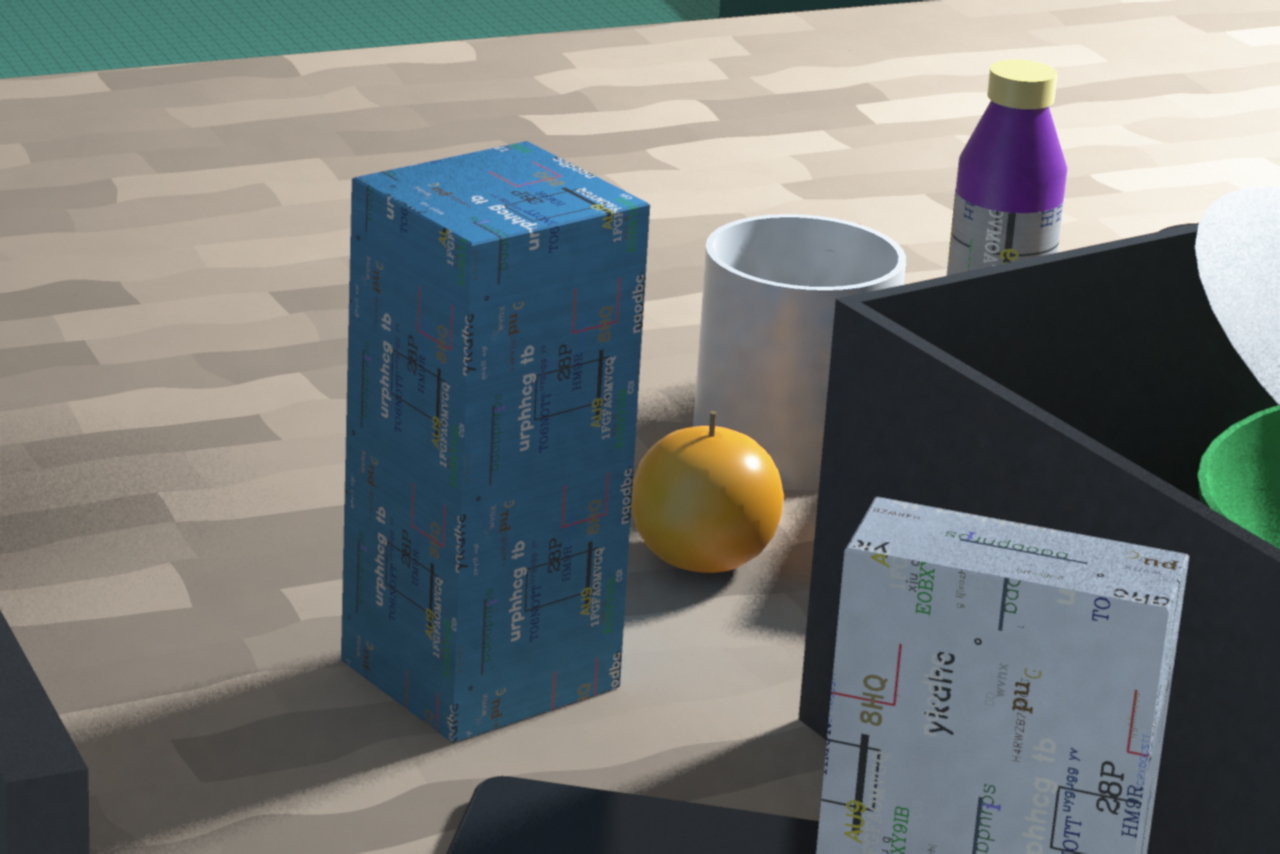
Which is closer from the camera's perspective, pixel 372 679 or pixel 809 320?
pixel 372 679

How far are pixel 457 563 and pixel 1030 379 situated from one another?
225 mm

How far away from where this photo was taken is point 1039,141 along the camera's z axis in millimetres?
1487

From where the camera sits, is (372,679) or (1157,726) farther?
(372,679)

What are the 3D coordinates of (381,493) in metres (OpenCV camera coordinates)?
(-0.094, 0.024, 1.211)

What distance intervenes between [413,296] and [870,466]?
0.561 ft

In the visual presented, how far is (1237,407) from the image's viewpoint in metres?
1.303

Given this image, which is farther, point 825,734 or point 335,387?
point 335,387

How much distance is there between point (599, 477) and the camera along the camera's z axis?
3.961ft

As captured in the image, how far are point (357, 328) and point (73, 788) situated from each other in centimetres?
42.2

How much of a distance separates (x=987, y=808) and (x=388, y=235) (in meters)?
0.320

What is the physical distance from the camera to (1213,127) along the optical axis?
1877mm

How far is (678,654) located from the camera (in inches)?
50.48

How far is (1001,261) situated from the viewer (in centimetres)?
150.2

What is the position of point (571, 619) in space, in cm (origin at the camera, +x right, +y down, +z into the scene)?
(-2.5, 7.1, 122.5)

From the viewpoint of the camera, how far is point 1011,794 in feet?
3.215

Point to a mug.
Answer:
(781, 328)

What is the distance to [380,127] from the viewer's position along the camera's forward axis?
1.798m
